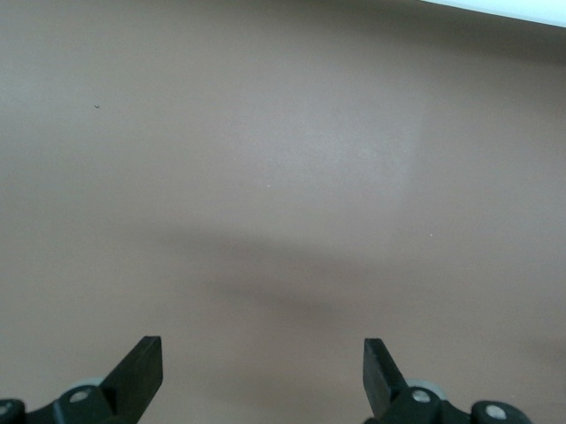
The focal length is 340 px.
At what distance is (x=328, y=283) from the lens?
55.8cm

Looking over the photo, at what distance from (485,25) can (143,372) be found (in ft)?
2.025

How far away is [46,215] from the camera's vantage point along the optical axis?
0.565 meters

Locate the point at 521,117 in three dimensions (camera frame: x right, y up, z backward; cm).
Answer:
(35.8, 14.9, -51.6)

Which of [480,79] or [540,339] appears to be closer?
[480,79]

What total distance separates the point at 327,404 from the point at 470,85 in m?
0.563

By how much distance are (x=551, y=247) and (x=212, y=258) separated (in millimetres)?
540

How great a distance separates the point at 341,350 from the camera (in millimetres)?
569

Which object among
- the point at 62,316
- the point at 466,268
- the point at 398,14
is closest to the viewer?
the point at 398,14

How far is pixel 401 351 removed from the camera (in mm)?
565

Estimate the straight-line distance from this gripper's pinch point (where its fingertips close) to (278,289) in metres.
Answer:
0.402

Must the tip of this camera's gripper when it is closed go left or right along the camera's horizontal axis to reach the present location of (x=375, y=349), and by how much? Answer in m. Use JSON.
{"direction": "right", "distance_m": 0.046}

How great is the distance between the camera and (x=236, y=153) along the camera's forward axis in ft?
1.777

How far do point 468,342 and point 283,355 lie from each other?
12.02 inches

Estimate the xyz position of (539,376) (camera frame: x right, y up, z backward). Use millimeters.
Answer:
(418, -265, -559)

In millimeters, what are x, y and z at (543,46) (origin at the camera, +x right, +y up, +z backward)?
(381, 251, -504)

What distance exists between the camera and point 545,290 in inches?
21.41

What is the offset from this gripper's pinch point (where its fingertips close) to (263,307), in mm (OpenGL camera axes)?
(-27, -90, -402)

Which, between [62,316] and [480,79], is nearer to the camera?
[480,79]

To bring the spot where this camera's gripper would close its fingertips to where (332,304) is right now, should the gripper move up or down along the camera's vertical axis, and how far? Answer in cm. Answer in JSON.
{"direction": "down", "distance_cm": 8.3}

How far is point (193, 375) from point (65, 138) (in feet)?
1.472

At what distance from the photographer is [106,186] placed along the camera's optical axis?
1.824 feet

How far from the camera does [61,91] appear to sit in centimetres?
54.3

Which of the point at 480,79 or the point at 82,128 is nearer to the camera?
the point at 480,79

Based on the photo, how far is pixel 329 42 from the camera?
1.697ft

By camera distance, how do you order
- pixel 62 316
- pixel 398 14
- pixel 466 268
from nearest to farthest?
pixel 398 14
pixel 466 268
pixel 62 316

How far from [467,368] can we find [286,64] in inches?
22.54
